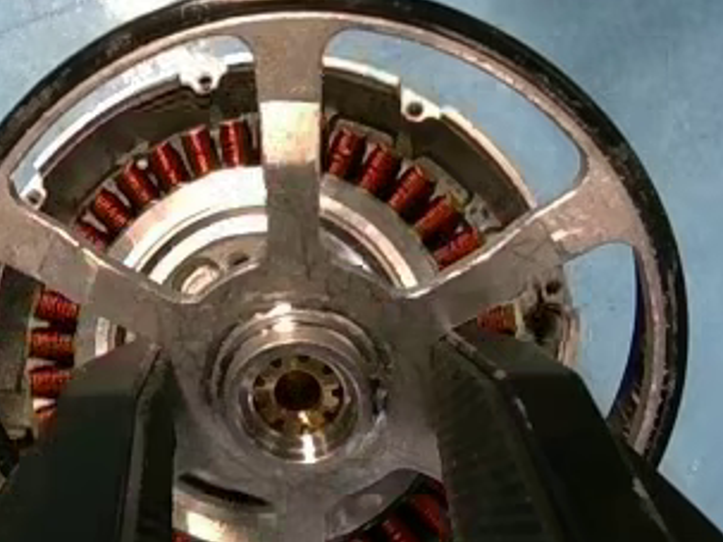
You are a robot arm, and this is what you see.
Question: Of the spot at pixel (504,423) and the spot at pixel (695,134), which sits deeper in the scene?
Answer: the spot at pixel (695,134)

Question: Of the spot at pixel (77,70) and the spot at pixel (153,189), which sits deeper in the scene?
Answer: the spot at pixel (153,189)

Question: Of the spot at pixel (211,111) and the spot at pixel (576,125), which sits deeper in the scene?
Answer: the spot at pixel (211,111)

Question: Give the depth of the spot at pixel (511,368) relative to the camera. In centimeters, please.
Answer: 8.9 cm

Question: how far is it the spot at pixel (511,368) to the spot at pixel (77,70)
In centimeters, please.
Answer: 5.7 cm

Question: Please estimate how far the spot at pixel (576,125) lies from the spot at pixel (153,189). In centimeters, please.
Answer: 5.4 cm

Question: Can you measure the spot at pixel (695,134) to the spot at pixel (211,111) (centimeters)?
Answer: 11.2 cm

